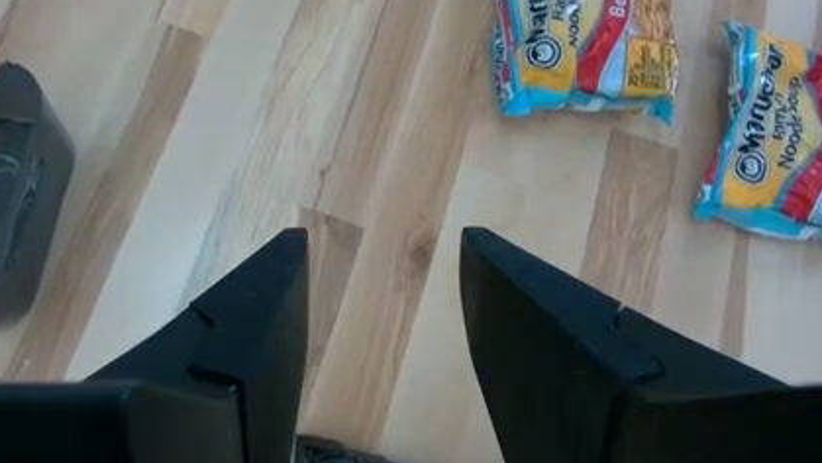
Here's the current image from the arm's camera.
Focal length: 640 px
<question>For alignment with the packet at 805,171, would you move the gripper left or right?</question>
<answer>right</answer>
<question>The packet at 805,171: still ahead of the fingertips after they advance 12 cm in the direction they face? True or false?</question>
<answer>true</answer>
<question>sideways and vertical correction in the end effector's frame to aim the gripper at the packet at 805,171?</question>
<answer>27.8 cm to the right; 8.8 cm down</answer>
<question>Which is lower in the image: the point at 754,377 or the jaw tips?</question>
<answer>the point at 754,377</answer>
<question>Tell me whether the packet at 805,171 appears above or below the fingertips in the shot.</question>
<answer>above</answer>
